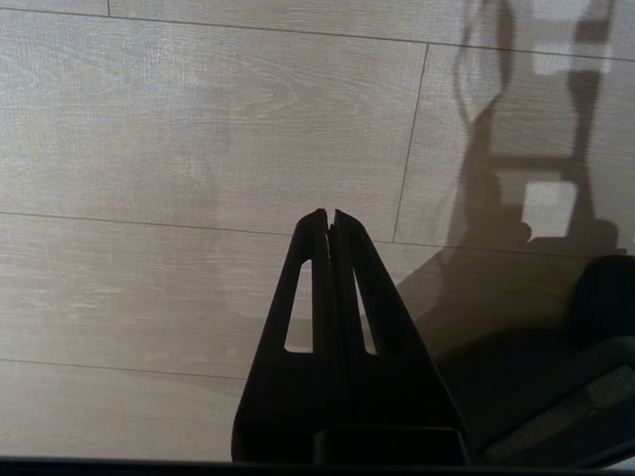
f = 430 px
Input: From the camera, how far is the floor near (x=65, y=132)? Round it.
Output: approx. 41 centimeters
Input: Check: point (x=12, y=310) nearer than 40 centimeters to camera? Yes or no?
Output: no
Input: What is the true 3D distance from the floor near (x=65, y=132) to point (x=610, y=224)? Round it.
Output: approx. 57 centimeters
